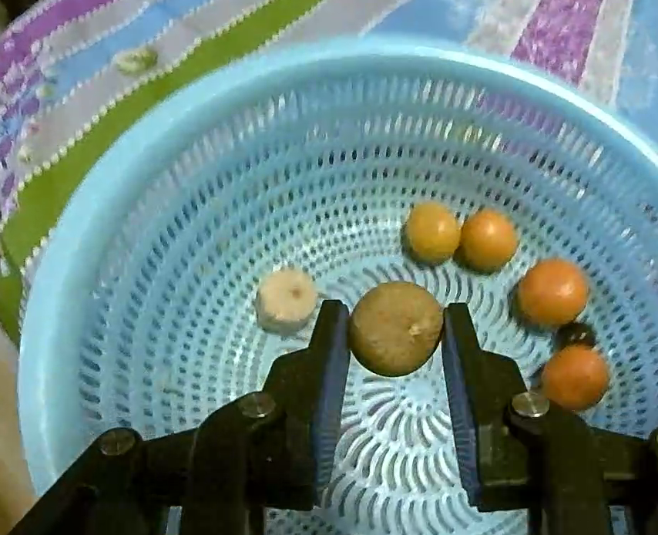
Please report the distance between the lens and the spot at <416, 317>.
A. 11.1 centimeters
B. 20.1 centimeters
A
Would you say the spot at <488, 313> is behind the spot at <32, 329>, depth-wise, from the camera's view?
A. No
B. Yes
B
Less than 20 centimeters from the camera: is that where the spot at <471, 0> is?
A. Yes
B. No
B
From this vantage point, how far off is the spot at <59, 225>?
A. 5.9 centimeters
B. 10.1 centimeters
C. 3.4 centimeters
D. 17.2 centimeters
D
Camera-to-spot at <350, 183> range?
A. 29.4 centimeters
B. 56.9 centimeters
A
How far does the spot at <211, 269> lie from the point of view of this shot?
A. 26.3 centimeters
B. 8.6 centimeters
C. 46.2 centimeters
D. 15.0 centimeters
A
